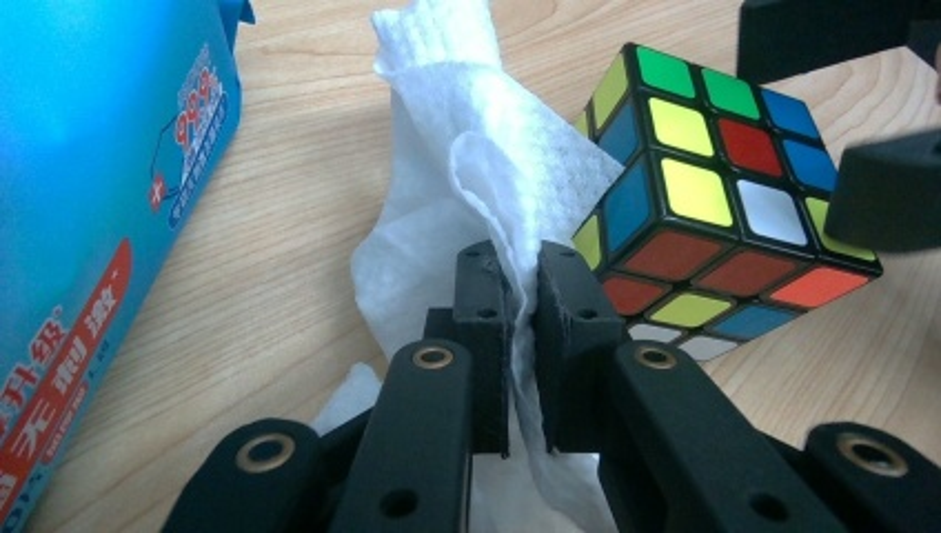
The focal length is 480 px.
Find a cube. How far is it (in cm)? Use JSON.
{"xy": [711, 252], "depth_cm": 9.5}
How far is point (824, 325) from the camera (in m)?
0.172
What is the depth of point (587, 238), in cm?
10.7
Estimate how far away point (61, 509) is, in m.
0.088
